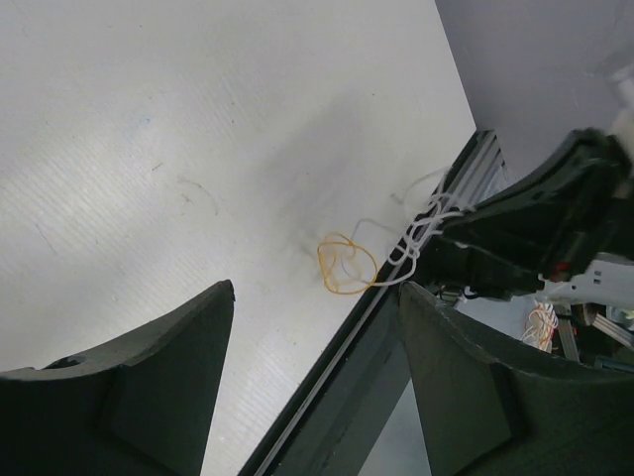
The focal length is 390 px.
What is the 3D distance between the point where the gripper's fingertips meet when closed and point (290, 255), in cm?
26.5

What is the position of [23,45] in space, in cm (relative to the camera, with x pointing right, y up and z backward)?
(-19.6, 13.1, -25.4)

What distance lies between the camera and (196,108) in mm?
336

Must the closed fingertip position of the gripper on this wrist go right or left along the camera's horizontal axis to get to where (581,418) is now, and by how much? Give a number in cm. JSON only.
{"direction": "right", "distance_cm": 3.6}

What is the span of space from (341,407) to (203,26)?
428 millimetres

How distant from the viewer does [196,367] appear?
0.348 feet

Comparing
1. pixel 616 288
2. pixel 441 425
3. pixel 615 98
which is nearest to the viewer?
pixel 441 425

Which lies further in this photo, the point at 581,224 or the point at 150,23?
the point at 150,23

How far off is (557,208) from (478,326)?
233 mm

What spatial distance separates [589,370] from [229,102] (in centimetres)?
35.3

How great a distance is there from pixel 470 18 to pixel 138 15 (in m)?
0.533

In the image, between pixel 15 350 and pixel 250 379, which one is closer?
pixel 15 350

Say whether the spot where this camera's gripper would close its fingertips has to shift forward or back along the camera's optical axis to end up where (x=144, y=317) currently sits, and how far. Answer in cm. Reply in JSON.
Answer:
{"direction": "forward", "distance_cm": 16.3}

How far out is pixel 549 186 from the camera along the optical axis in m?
0.287

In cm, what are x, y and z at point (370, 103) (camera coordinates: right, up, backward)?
(6.5, 17.8, -49.1)

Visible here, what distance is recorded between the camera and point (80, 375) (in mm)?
61

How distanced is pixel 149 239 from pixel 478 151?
601mm

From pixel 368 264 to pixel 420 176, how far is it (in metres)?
0.170

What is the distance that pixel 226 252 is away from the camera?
36.1 centimetres

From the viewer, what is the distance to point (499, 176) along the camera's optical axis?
75.6 centimetres

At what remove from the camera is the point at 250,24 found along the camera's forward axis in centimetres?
36.9

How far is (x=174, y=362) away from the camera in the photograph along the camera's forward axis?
9.1 cm

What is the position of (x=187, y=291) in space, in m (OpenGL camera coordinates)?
(-0.115, -0.041, -0.337)

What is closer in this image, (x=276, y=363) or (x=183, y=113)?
(x=183, y=113)

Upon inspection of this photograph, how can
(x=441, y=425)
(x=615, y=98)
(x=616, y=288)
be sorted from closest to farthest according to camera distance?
1. (x=441, y=425)
2. (x=616, y=288)
3. (x=615, y=98)

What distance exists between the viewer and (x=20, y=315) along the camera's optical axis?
258 mm

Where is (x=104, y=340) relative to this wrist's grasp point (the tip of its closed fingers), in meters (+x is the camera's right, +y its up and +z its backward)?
(-0.162, -0.056, -0.143)
